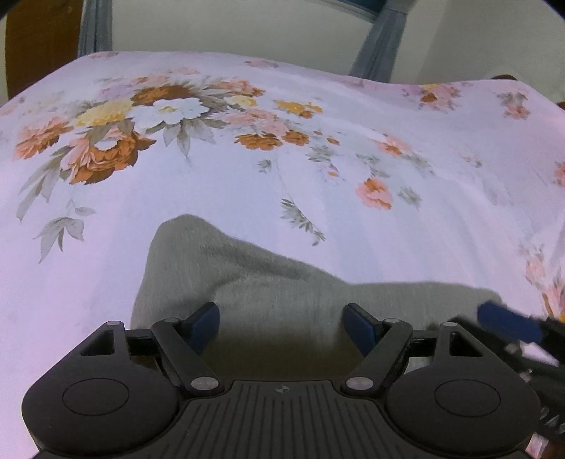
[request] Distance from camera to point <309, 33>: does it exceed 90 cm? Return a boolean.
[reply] True
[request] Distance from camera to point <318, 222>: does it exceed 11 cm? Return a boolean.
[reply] True
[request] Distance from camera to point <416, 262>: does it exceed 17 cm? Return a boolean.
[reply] True
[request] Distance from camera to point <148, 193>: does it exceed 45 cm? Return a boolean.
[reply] False
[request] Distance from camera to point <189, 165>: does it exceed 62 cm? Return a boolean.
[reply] False
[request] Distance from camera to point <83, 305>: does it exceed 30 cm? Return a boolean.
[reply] False
